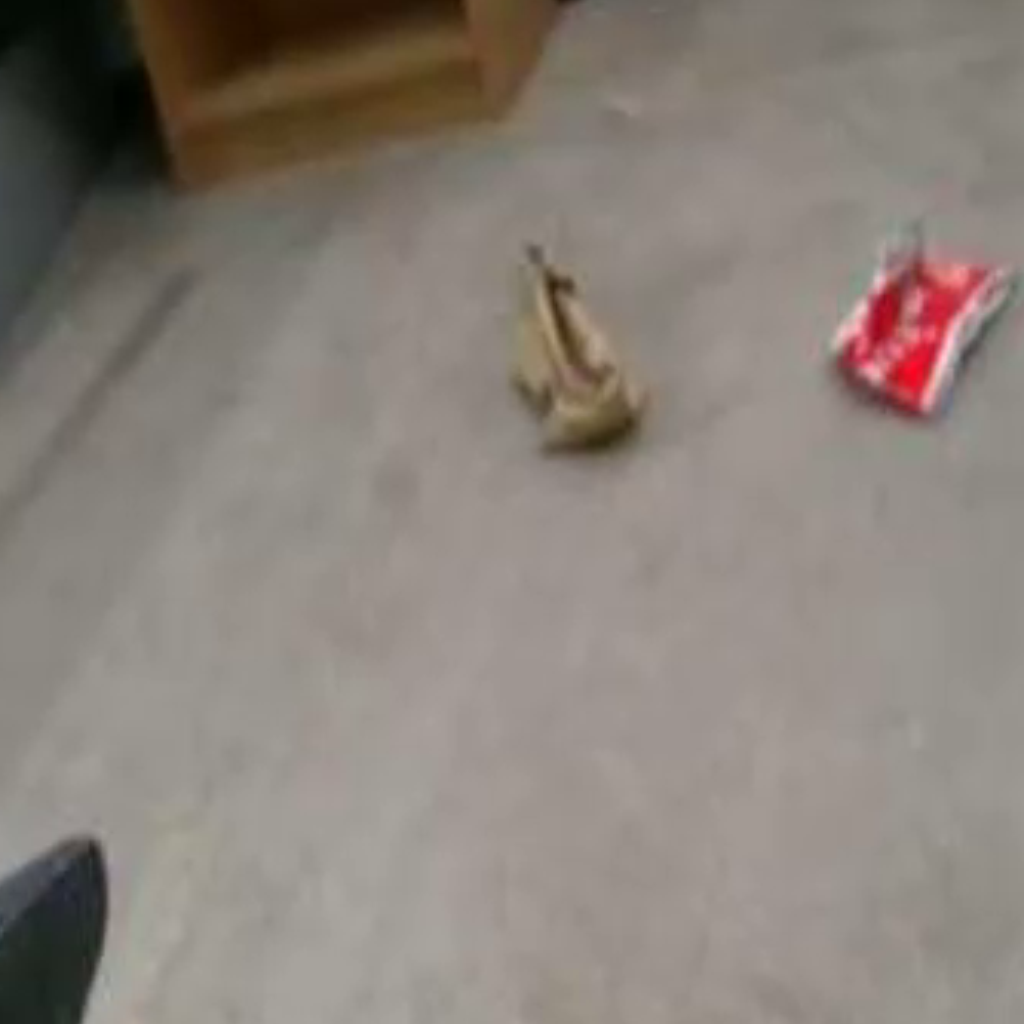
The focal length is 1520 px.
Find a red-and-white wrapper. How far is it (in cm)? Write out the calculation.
Position in the image: (902, 344)
Endpoints: (869, 290), (970, 349)
Size in pixels = sqrt((970 - 869)^2 + (349 - 290)^2) = 117 px
Actual size: about 7.6 cm
Depth = focal length * actual size / size in pixels = 1520 * 7.6 / 117 = 98.7 cm
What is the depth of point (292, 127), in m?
1.704
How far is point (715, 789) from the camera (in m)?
0.798
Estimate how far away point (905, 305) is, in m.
1.058
